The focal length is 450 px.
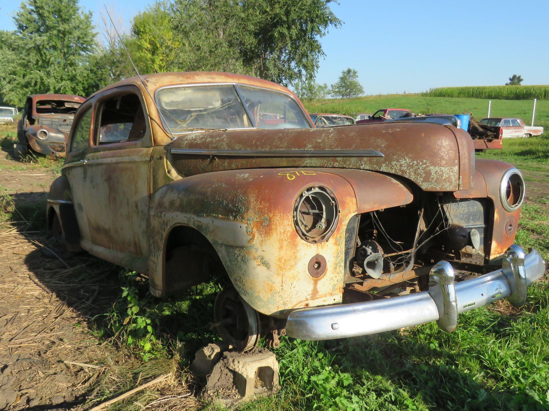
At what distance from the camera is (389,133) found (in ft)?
8.73

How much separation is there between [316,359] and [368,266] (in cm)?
65

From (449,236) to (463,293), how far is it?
764 millimetres

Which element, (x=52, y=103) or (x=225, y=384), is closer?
(x=225, y=384)

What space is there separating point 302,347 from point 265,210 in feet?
3.64

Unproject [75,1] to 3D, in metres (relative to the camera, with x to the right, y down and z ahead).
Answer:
(-9.96, -10.23, 22.01)

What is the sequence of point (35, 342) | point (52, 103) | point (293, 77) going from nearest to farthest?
1. point (35, 342)
2. point (52, 103)
3. point (293, 77)

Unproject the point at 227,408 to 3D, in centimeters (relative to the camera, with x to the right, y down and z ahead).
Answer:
(-24, 101, 223)

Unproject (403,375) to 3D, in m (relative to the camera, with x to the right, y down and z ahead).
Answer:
(0.73, 0.96, 2.61)

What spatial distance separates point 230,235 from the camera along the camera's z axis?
81.9 inches

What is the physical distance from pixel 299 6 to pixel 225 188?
16.7m

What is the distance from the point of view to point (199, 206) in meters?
2.26

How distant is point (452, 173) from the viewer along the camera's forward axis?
253 cm

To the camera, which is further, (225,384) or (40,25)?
(40,25)

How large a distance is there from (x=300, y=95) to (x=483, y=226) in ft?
56.6

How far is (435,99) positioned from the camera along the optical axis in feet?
161

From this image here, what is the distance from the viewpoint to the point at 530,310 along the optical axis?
3391 mm

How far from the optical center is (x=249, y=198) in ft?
6.74

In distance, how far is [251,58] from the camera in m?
18.1

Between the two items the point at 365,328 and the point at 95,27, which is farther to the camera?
the point at 95,27

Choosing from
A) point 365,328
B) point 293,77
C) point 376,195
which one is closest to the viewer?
point 365,328

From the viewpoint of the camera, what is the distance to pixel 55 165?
34.1 feet

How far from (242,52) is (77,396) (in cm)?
1696
